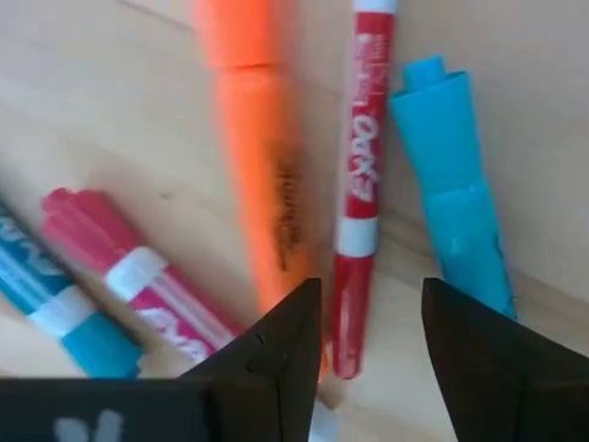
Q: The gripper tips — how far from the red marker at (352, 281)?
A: Roughly 6 millimeters
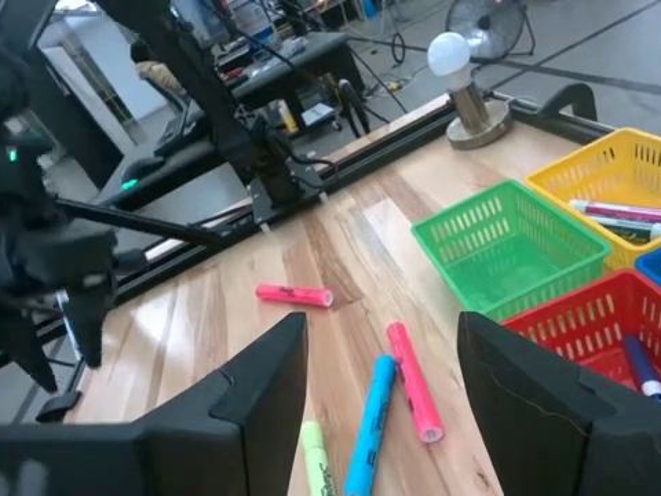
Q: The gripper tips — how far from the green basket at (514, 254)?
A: Roughly 368 millimeters
